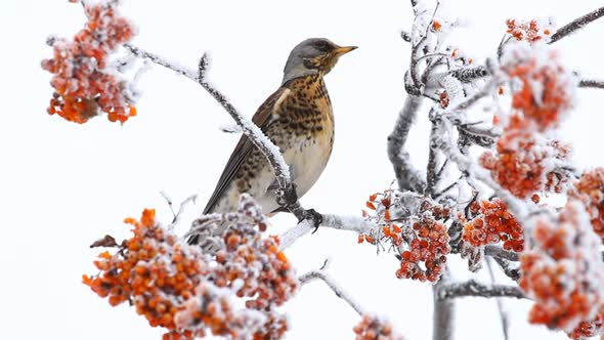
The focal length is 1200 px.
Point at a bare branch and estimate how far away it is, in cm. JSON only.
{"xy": [398, 147], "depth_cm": 118.7}
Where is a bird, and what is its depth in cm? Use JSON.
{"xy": [287, 130], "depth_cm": 109.5}
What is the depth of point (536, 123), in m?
0.566
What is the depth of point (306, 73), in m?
1.179
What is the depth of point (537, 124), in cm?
56.6
